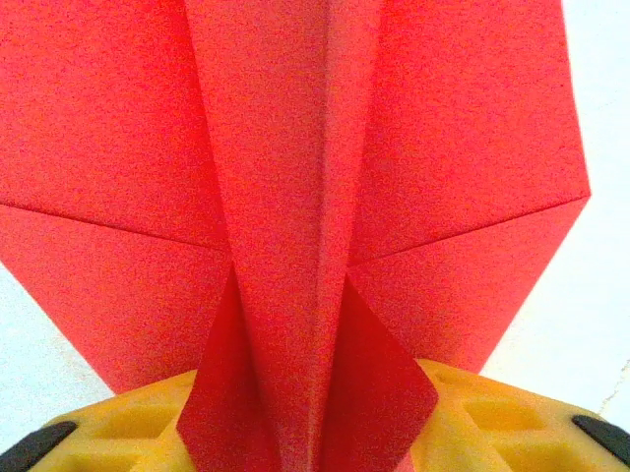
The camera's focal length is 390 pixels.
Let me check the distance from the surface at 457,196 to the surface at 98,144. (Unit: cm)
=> Roughly 7.7 cm in a straight line.
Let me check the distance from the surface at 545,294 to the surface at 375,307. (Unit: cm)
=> Roughly 4.2 cm in a straight line.
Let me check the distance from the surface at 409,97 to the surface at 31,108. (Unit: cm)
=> Roughly 7.5 cm in a straight line.
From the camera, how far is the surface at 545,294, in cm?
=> About 9.3 cm.
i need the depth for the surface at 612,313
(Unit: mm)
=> Approximately 95 mm.
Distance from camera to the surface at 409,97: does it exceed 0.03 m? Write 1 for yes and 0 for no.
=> 1
